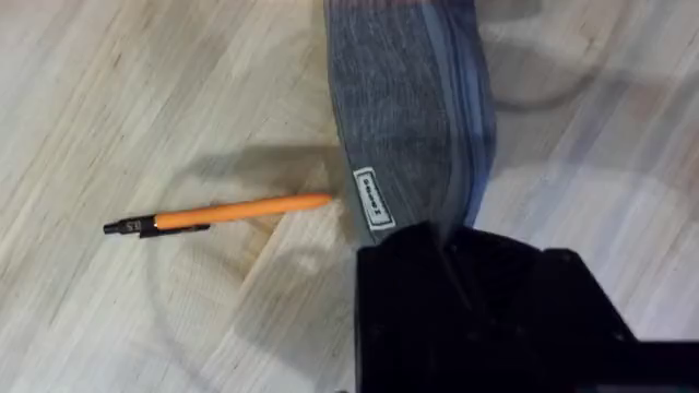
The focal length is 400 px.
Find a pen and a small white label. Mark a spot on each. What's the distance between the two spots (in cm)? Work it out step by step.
Pen: at (173, 223), depth ≈ 25.5 cm
Small white label: at (379, 218), depth ≈ 23.8 cm
Gap across the image ≈ 13.1 cm
Depth gap = 25.5 - 23.8 = 1.7 cm
Distance = √(gap across the image² + depth gap²) = √(13.1² + 1.7²) = 13.2 cm
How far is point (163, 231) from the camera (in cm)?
25.7
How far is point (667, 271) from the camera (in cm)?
28.7
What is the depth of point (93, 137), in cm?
26.0
